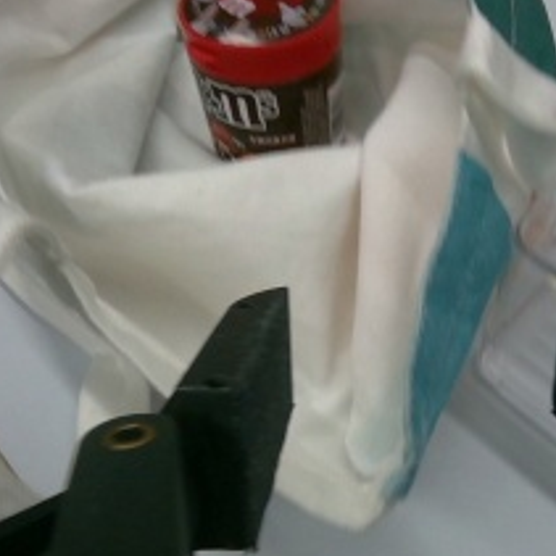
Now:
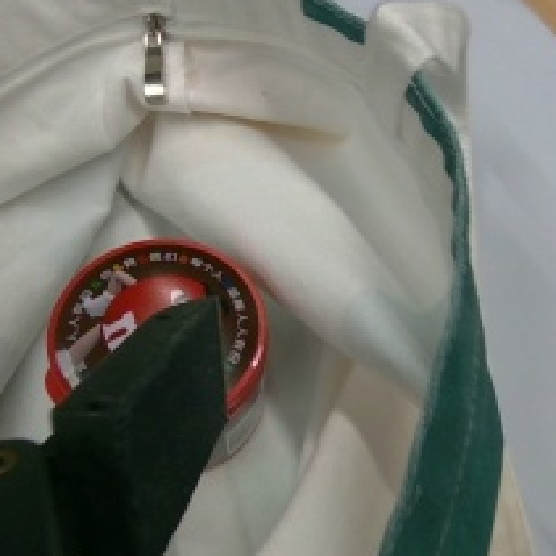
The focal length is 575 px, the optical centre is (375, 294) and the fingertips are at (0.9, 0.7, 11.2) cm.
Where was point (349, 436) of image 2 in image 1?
[426, 66]
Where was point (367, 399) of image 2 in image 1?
[435, 36]
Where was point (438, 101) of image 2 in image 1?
out of view
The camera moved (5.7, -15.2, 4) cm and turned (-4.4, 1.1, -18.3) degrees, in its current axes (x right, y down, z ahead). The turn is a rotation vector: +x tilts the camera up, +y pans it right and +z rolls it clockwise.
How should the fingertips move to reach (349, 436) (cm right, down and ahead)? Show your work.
Match in image 1: (426, 66)
Lens distortion: small
Corrected for the turn = (426, 66) rotated by (4.4, -1.1, 18.3) degrees = (495, 42)
Disparity in y = 42 - 436 = -394 px
Pixels from centre = 42 - 294 = -252 px
Depth = (focal length * move down - pixels from centre * move ahead) / disparity = (575 * (-15.2) - (-252) * 4) / (-394) = (-8740 - (-1008)) / (-394) = -7732 / (-394) = 19.6 cm
Right of the camera = (x - centre x) * depth / focal length = (349 - 375) * 19.6 / 575 = -0.9 cm
Down from the camera = (y - centre y) * depth / focal length = (436 - 294) * 19.6 / 575 = 4.8 cm
From the fingertips = (right, down, depth) - fingertips = (-0.9, 4.8, 19.6) - (0.9, 0.7, 11.2) = (-1.8, 4.1, 8.4) cm
Between the fingers? no
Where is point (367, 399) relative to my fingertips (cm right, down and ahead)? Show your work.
Match in image 1: (435, 36)
Lens distortion: small
Corrected for the turn = (435, 36) rotated by (4.4, -1.1, 18.3) degrees = (514, 14)
Disparity in y = 14 - 399 = -385 px
Pixels from centre = 14 - 294 = -280 px
Depth = (focal length * move down - pixels from centre * move ahead) / disparity = (575 * (-15.2) - (-280) * 4) / (-385) = (-8740 - (-1120)) / (-385) = -7620 / (-385) = 19.8 cm
Right of the camera = (x - centre x) * depth / focal length = (367 - 375) * 19.8 / 575 = -0.3 cm
Down from the camera = (y - centre y) * depth / focal length = (399 - 294) * 19.8 / 575 = 3.6 cm
From the fingertips = (right, down, depth) - fingertips = (-0.3, 3.6, 19.8) - (0.9, 0.7, 11.2) = (-1.2, 2.9, 8.6) cm
Between the fingers? no
